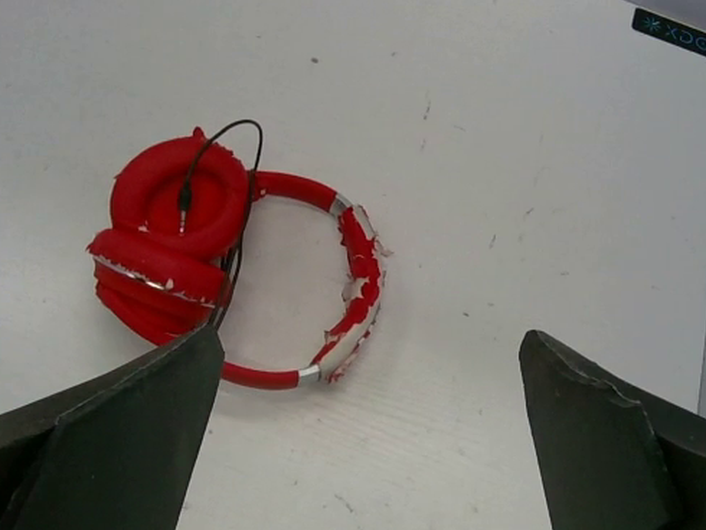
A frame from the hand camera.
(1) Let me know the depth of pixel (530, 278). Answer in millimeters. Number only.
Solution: 444
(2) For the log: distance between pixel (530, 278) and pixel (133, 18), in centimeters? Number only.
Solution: 41.7
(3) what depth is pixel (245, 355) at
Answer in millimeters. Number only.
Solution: 408
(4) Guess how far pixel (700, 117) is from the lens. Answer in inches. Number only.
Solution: 20.6
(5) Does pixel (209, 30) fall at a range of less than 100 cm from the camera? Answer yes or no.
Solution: Yes.
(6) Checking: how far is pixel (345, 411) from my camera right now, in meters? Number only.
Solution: 0.396
